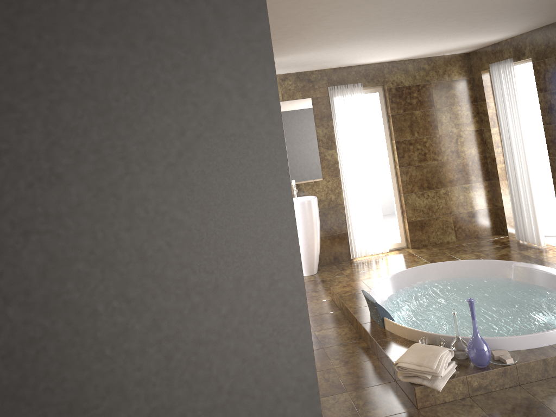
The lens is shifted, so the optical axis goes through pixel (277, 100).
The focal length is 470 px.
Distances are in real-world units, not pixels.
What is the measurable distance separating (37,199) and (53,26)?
76cm

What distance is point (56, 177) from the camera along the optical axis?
2041 millimetres

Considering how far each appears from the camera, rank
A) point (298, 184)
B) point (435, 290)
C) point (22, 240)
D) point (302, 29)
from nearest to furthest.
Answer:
point (22, 240) < point (302, 29) < point (435, 290) < point (298, 184)

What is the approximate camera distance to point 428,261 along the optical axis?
5.56 meters

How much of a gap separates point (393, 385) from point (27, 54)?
2.96 m

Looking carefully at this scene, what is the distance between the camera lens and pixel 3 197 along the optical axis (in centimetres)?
200

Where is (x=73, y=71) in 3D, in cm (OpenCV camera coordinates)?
(-91, -13, 209)

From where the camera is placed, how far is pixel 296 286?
214 centimetres

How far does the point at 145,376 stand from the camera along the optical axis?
2019mm

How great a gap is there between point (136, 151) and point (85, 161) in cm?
22

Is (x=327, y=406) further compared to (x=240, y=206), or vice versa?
(x=327, y=406)

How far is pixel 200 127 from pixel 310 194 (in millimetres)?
4113

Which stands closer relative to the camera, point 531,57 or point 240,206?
point 240,206

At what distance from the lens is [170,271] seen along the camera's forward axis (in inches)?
81.6

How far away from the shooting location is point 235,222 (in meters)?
2.13

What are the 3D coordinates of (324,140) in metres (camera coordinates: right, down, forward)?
(0.61, 0.52, 6.13)

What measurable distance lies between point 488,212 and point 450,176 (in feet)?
2.34

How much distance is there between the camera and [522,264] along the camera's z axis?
14.5 feet

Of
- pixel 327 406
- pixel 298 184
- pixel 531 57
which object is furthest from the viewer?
pixel 298 184

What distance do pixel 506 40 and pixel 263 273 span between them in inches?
190

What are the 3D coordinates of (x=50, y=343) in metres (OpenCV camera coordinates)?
(-0.96, 1.03, 1.98)

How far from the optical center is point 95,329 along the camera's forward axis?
79.1 inches

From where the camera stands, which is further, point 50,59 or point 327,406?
point 327,406
